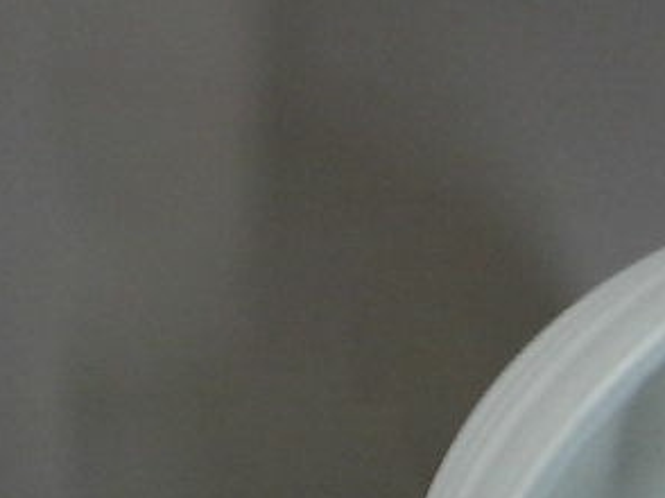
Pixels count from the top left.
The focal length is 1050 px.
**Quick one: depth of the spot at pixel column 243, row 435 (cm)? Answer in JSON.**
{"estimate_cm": 19.2}

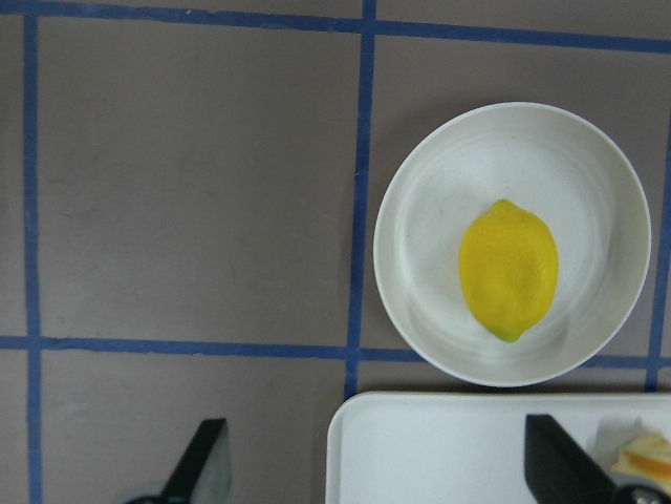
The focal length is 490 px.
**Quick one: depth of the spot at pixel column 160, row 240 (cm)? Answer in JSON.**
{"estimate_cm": 36.0}

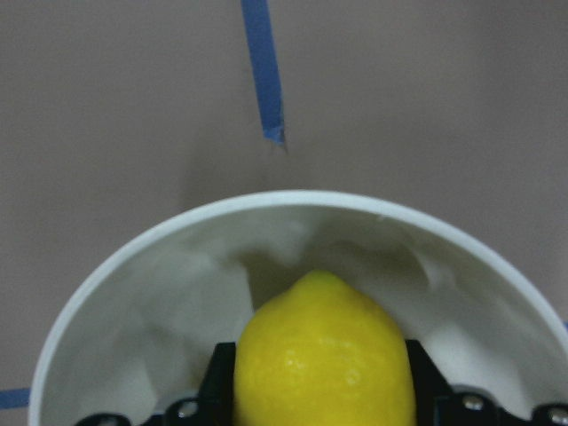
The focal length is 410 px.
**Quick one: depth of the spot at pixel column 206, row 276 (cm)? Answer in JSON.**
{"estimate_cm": 16.5}

